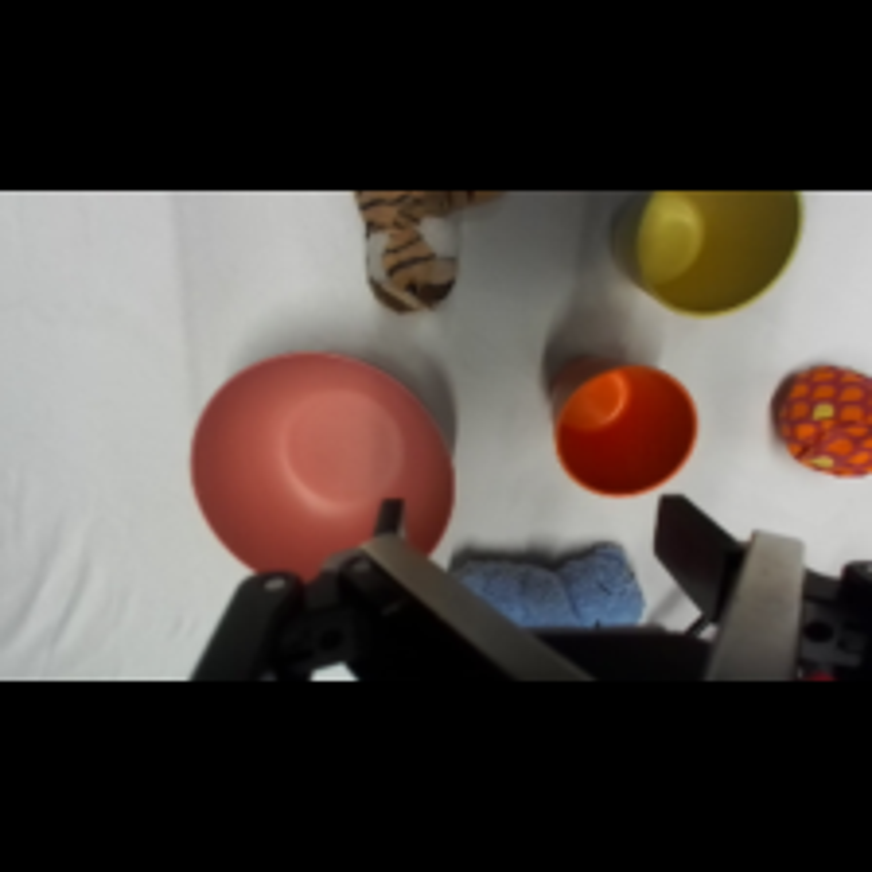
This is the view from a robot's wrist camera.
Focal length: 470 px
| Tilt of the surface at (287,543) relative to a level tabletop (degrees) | 64° |
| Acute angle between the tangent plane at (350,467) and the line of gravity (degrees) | 88° |
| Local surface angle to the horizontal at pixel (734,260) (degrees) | 78° |
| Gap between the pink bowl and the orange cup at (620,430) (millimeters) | 66 mm |
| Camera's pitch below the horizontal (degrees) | 71° |
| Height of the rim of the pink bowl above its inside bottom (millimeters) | 55 mm |
